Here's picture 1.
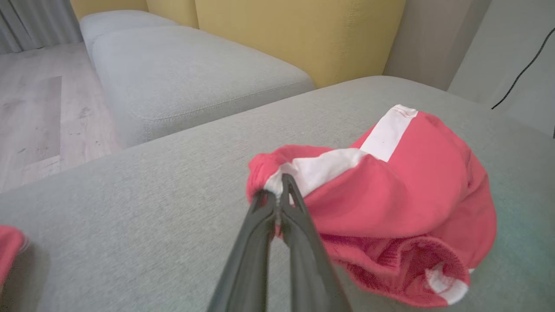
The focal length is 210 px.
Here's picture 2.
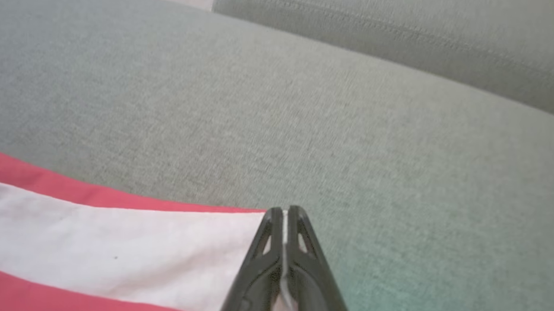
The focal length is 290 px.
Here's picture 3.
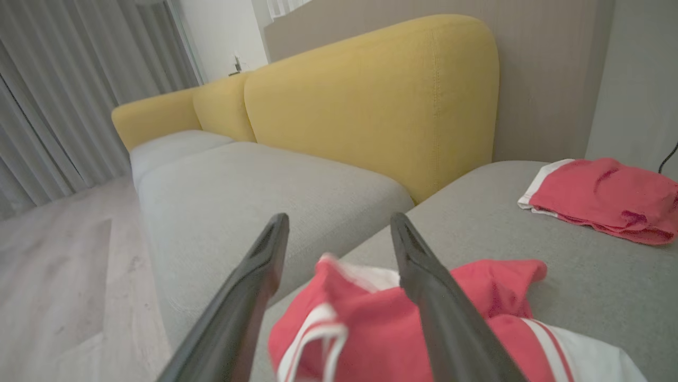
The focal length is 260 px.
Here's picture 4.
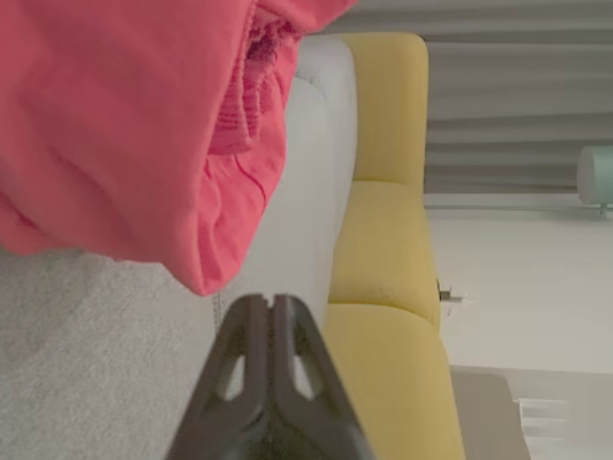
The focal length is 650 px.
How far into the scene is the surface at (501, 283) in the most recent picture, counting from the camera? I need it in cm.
The depth is 244.9 cm.
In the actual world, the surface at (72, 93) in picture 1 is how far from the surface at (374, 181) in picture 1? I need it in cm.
186.9 cm or so.
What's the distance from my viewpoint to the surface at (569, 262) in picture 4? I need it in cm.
The surface at (569, 262) in picture 4 sits about 262.1 cm away.
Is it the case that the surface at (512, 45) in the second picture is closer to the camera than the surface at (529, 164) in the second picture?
no
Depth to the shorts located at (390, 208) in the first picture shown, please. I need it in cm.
Close to 14.6 cm.
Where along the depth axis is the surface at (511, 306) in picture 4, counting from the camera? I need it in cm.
Roughly 230.3 cm.
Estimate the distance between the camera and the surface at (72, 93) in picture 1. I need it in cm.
Estimated at 130.0 cm.
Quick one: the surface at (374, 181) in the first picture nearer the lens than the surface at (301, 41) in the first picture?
yes
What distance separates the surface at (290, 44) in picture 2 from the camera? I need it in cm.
The surface at (290, 44) in picture 2 sits about 26.9 cm away.
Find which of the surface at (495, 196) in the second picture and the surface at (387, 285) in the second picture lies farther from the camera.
It's the surface at (495, 196) in the second picture.
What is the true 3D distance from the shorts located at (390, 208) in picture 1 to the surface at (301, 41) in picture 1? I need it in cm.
About 74.8 cm apart.
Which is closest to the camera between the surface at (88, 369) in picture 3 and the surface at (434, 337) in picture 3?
The surface at (434, 337) in picture 3 is the nearer one.
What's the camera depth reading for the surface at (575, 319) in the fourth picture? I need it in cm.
About 223.0 cm from the camera.
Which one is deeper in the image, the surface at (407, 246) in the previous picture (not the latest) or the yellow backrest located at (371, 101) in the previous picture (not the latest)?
The yellow backrest located at (371, 101) in the previous picture (not the latest) is more distant.
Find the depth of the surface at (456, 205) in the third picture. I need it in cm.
I'd estimate 43.1 cm.
